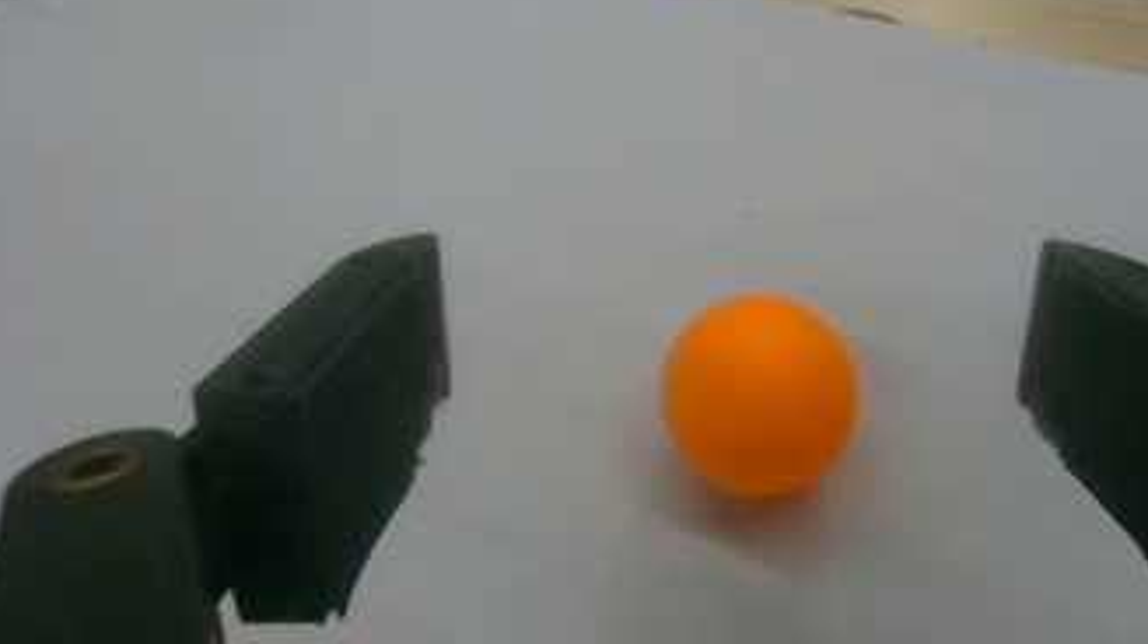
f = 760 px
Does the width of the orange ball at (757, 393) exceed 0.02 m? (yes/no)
Yes
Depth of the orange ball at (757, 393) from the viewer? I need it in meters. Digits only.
0.145
